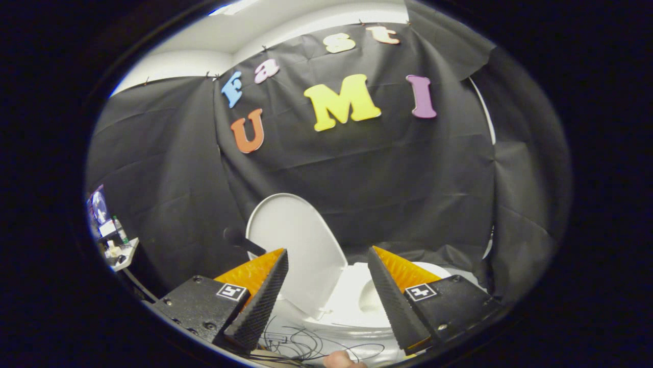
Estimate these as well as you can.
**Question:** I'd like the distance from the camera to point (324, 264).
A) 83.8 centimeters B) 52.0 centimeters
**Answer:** B)

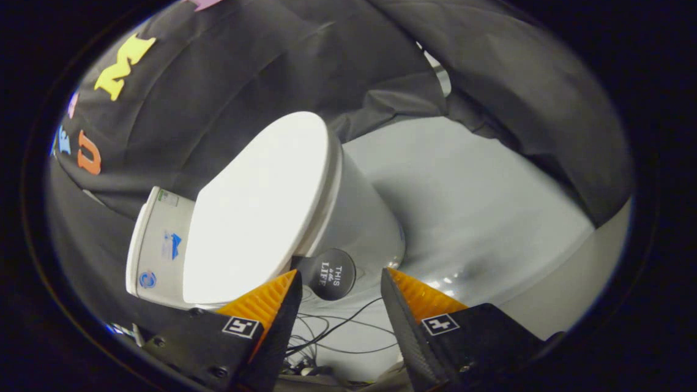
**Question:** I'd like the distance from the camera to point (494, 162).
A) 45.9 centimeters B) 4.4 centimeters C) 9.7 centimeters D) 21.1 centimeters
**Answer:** A)

